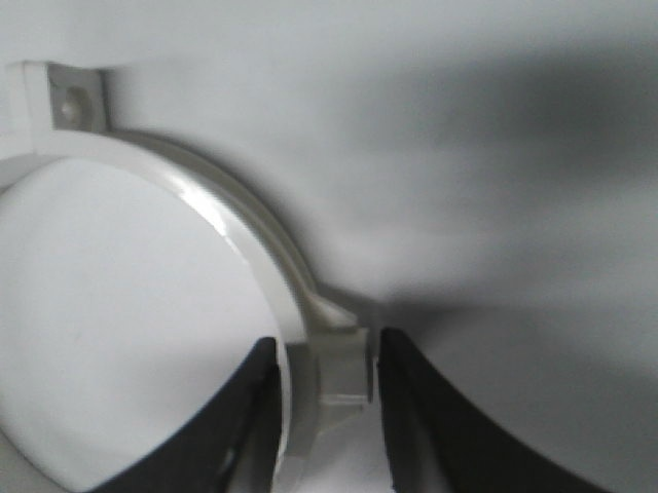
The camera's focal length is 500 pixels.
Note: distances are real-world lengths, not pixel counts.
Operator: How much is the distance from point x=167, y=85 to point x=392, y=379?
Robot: 91 millimeters
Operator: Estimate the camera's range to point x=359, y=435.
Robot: 137 millimeters
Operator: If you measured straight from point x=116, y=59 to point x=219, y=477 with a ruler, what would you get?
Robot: 109 millimeters
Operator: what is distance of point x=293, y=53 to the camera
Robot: 124 millimeters
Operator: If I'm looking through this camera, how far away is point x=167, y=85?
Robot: 130 millimeters
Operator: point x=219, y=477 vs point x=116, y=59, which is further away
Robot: Point x=116, y=59
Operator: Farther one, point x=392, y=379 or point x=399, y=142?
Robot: Point x=399, y=142
